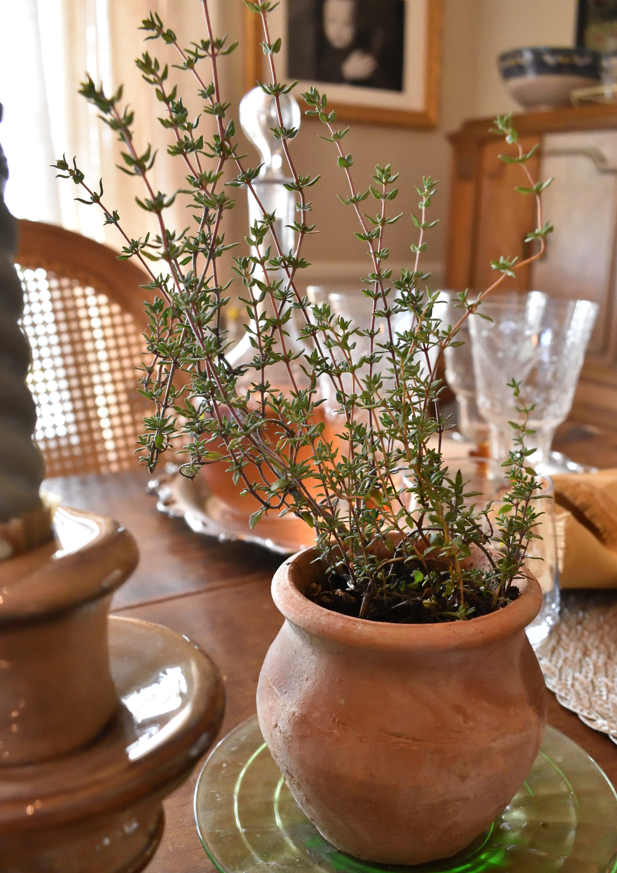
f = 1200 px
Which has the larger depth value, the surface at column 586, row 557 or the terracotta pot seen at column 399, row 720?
The surface at column 586, row 557.

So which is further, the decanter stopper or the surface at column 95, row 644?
The decanter stopper.

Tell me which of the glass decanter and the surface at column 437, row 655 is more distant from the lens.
The glass decanter.

